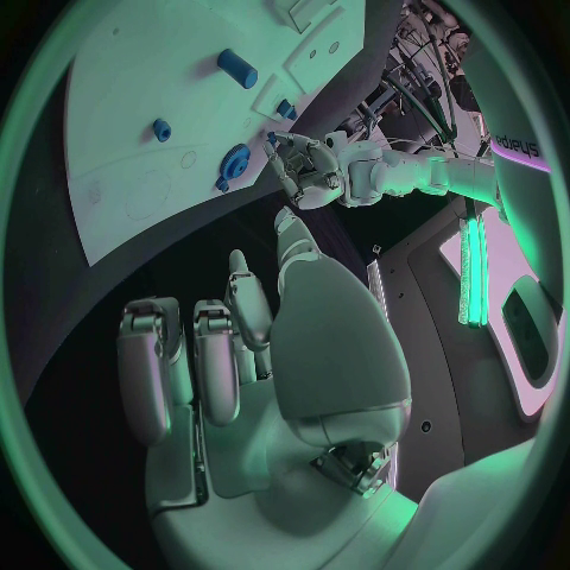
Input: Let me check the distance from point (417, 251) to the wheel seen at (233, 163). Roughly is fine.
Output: 117 inches.
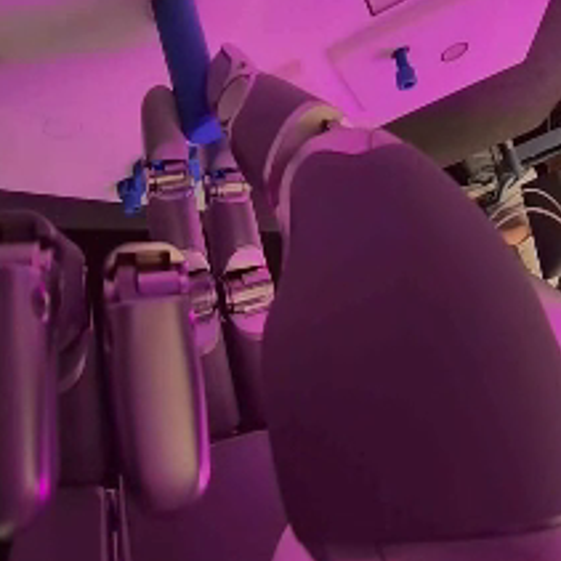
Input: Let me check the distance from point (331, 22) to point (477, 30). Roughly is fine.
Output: 5 inches.
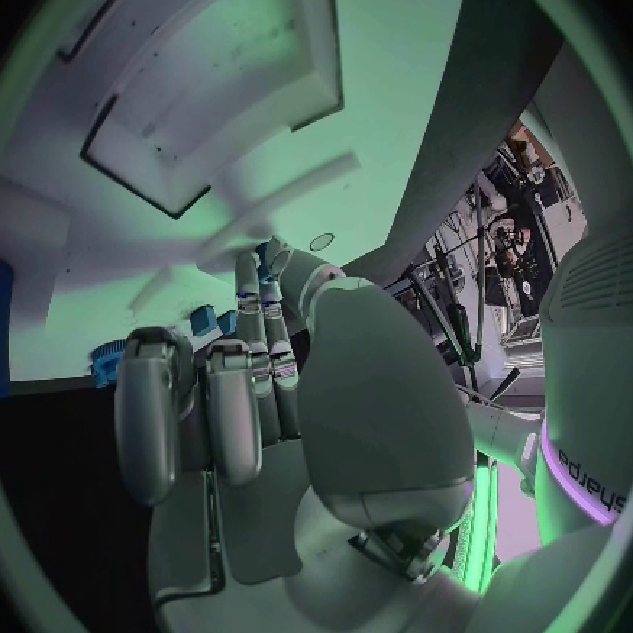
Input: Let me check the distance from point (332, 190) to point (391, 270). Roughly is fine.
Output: 15 inches.
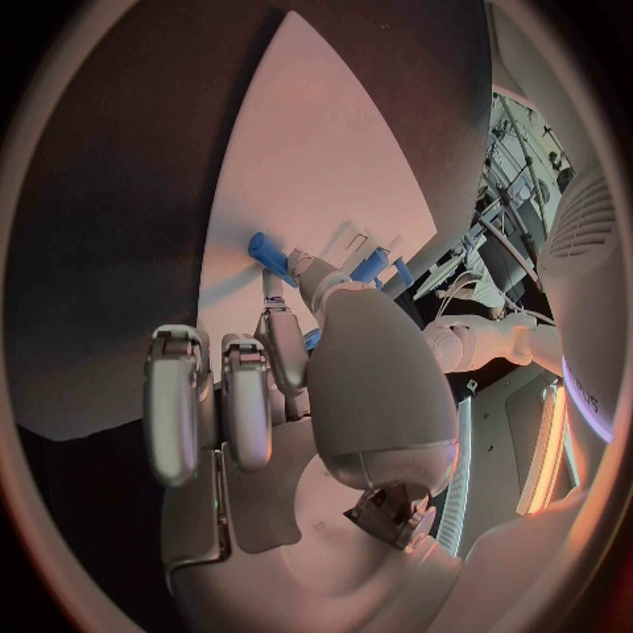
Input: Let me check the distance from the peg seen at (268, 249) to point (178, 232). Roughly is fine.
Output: 2 inches.
